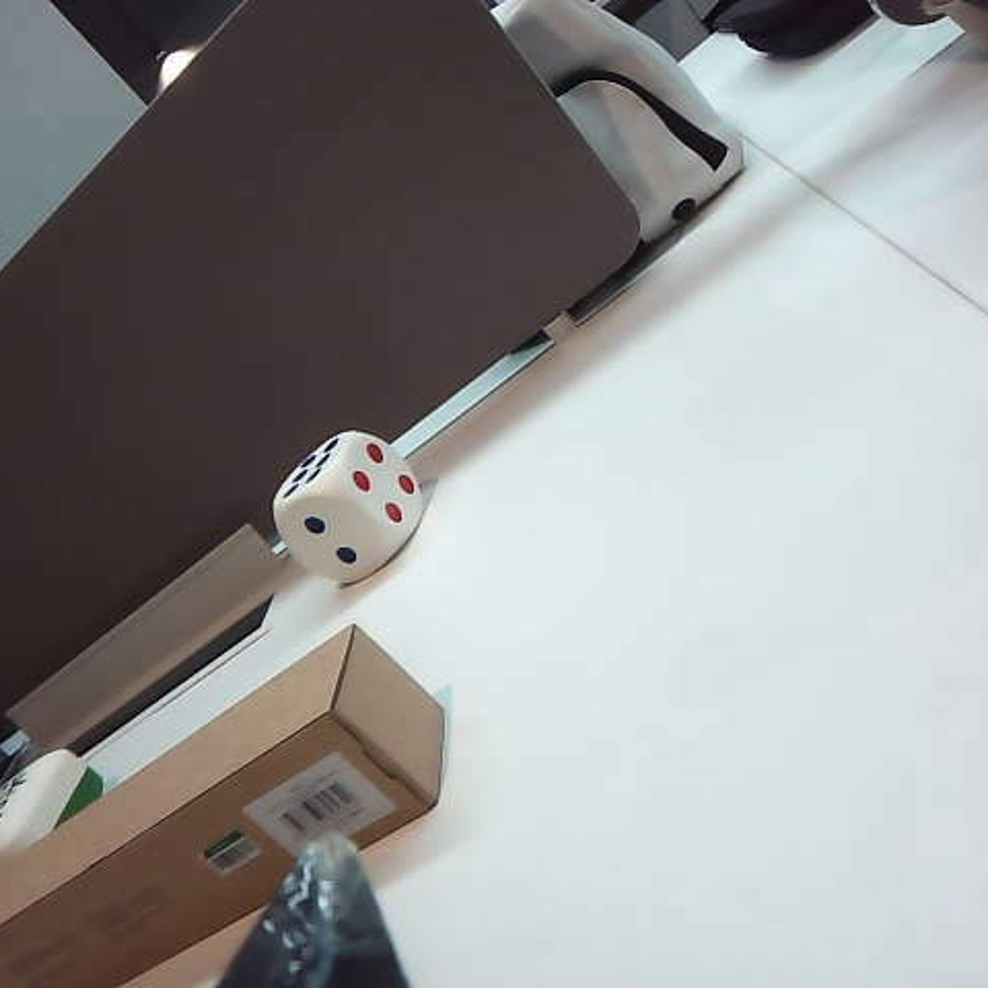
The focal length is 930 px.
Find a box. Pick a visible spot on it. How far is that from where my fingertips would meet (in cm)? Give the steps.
Where the fingertips would meet: at (329, 855), depth ≈ 9.6 cm
Box: at (334, 746), depth ≈ 39.7 cm
Forward = object depth - fingertip depth = 39.7 - 9.6 = 30.1 cm
Right of the fingertips ≈ -2.6 cm
Down from the fingertips ≈ 7.1 cm
Straight-line distance = √(forward² + right² + down²) = √(30.1² + (-2.6)² + 7.1²) = 31.0 cm
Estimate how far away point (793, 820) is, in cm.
27.6
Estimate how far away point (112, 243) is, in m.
0.730
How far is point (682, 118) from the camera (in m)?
0.738
